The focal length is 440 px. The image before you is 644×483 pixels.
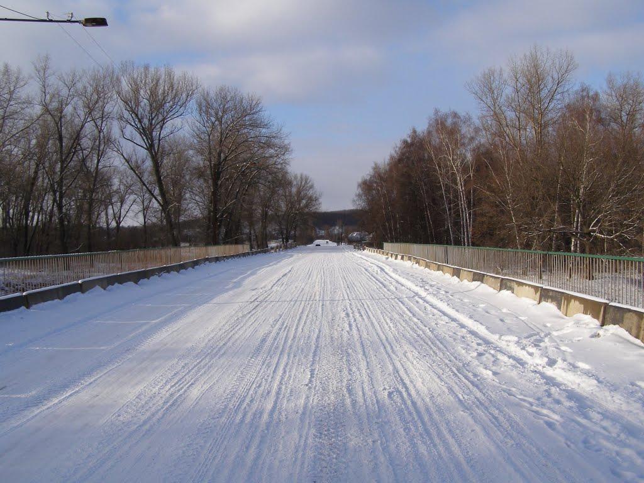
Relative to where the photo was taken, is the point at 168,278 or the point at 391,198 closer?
the point at 168,278

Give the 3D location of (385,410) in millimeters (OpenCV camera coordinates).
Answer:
(668, 1793, 4668)

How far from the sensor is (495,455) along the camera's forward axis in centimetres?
374

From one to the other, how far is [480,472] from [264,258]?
134 feet

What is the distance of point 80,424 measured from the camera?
4.44 metres

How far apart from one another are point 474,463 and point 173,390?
11.5ft

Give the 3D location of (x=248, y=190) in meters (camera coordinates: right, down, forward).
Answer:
(-8.44, -5.86, 50.44)

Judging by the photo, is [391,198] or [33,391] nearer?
[33,391]

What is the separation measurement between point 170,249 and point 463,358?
1935 cm

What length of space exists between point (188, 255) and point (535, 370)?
2410 cm

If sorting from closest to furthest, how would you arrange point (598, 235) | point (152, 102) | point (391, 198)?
point (598, 235)
point (152, 102)
point (391, 198)

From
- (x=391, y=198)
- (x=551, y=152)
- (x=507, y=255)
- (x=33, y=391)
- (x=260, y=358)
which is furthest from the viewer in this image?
(x=391, y=198)

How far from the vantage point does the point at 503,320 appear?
9.38 meters

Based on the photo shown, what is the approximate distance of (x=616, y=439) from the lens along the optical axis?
13.1 feet

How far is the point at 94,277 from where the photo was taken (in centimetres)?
1391

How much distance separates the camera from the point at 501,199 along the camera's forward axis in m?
27.1

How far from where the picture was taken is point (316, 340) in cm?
790

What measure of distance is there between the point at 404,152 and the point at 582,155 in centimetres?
3684

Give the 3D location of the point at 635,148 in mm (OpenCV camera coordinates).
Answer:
(14784, -4404, 20812)

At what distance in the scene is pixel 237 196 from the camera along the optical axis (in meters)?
47.9

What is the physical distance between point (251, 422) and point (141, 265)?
15.3 m

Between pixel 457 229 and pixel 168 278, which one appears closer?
pixel 168 278

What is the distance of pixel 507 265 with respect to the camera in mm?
13195
